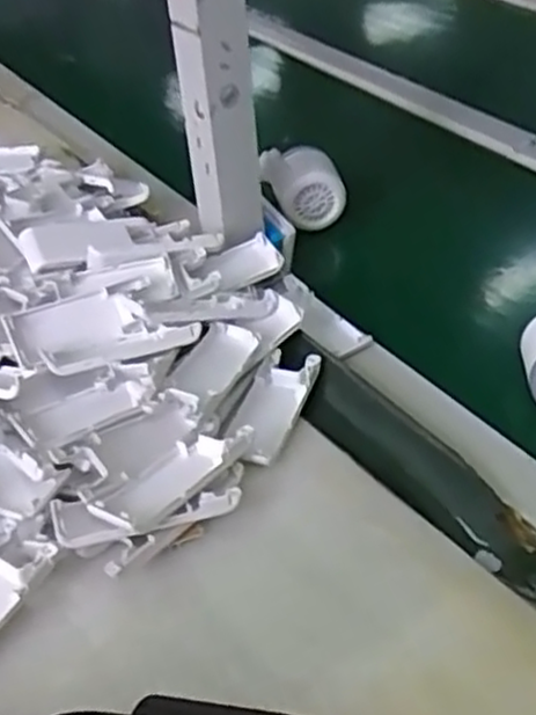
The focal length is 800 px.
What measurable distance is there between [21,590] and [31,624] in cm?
2.0

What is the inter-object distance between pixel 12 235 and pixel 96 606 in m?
0.319

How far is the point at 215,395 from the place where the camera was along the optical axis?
50.9cm

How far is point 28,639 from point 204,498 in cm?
12.0

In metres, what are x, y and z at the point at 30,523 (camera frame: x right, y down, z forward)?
(-0.137, 0.096, 0.460)

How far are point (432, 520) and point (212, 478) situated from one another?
0.132m

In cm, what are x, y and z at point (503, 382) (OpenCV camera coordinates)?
(28.5, 3.2, 96.8)

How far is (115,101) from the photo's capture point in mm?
1485

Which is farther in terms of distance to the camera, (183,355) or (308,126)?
(308,126)

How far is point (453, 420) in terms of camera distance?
0.512 metres

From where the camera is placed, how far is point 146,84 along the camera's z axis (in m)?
1.437

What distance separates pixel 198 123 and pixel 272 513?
0.982ft

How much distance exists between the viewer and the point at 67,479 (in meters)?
0.476

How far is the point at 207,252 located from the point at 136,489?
8.90 inches

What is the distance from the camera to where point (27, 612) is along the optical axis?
0.432 m

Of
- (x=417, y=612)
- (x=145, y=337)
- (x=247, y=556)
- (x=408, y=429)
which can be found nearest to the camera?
(x=417, y=612)

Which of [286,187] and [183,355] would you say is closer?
[183,355]

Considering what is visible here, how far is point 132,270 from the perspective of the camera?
1.951 feet

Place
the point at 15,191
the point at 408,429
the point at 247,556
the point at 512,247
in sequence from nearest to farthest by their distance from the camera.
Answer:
the point at 247,556
the point at 408,429
the point at 15,191
the point at 512,247

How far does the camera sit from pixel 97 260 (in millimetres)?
601

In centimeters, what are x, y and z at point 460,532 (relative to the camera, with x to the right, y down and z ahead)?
(11.2, 10.2, 45.6)

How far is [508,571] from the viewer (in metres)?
0.438

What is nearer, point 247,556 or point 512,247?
point 247,556
